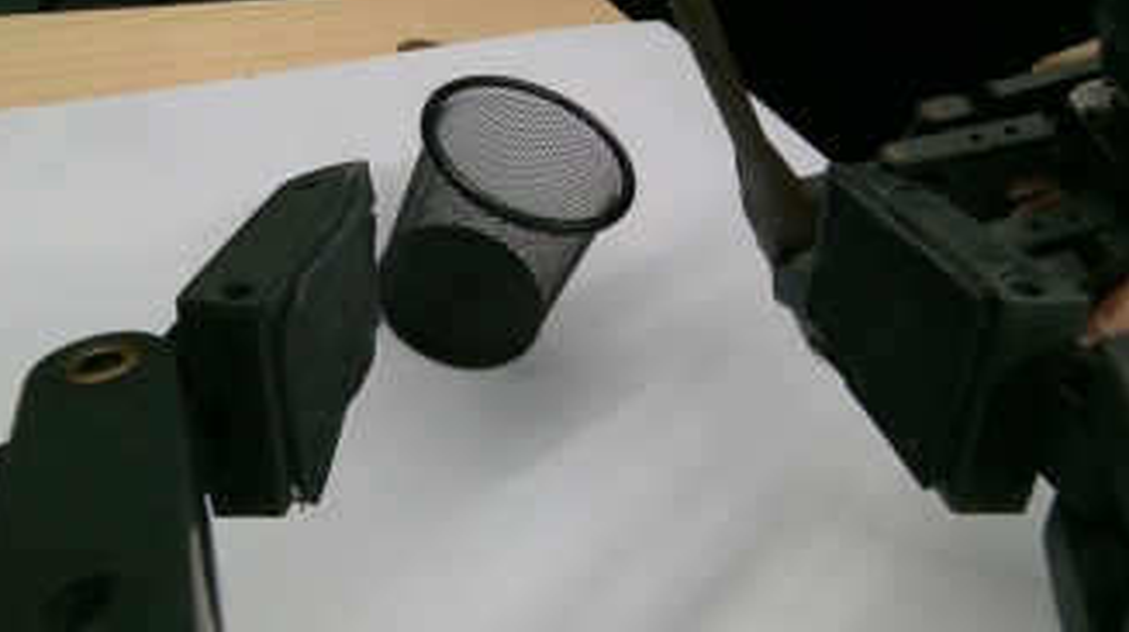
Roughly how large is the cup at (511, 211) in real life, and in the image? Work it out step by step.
Real size ≈ 12.7 cm
Edge pixels: (468, 369), (544, 93)
Size in pixels = sqrt((544 - 468)^2 + (369 - 93)^2) = 286 px
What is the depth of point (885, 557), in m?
0.35
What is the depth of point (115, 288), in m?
0.30
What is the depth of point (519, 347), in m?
0.34
